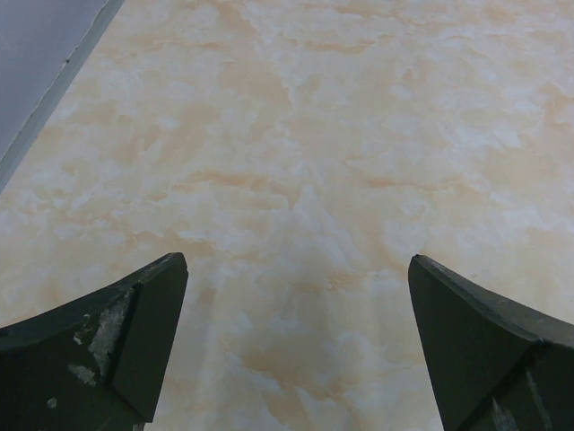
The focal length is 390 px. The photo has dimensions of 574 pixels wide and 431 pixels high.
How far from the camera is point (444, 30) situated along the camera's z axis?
323mm

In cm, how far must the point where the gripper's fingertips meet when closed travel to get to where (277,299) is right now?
7.5

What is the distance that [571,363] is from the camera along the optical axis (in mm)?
60

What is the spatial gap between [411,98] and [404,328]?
17.1 cm

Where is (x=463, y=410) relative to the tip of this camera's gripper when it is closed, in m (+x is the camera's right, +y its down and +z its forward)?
(0.043, 0.031, -0.050)

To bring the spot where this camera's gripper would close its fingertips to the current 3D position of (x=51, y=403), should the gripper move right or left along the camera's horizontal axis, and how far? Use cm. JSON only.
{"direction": "left", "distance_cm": 4.5}

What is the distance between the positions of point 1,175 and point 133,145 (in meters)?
0.109

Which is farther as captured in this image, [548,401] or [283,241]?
[283,241]

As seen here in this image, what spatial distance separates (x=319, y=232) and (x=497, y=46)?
22.6 cm

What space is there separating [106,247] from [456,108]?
0.258 metres

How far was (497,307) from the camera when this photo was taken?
0.091m

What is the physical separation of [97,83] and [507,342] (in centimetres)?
32.3

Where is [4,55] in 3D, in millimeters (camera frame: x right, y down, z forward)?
(-223, -126, 307)

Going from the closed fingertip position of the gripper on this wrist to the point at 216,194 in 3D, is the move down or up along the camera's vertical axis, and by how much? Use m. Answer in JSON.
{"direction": "up", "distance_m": 0.033}

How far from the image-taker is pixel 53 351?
0.231ft

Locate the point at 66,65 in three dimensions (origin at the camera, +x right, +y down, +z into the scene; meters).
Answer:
(-0.195, -0.132, 0.344)

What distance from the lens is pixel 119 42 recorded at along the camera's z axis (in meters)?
0.324

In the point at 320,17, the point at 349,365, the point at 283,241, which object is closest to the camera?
the point at 349,365

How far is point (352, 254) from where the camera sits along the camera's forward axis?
0.230 m

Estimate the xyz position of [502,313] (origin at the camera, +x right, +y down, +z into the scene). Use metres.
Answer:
(0.050, 0.023, 0.087)

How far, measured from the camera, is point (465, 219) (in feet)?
0.784

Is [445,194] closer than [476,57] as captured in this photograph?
Yes

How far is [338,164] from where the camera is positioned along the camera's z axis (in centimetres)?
26.1

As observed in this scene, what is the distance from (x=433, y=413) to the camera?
7.43 inches

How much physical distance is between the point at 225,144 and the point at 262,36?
11.5cm

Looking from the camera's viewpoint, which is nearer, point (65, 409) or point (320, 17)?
point (65, 409)

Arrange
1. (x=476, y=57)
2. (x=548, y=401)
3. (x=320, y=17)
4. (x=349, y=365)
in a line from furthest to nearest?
(x=320, y=17)
(x=476, y=57)
(x=349, y=365)
(x=548, y=401)
